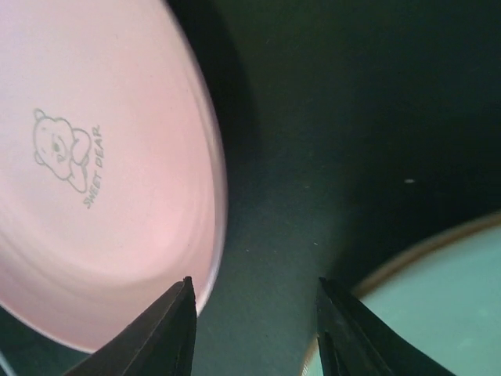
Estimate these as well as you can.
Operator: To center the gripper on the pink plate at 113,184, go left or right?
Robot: Left
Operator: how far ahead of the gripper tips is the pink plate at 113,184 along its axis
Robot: 5.5 centimeters
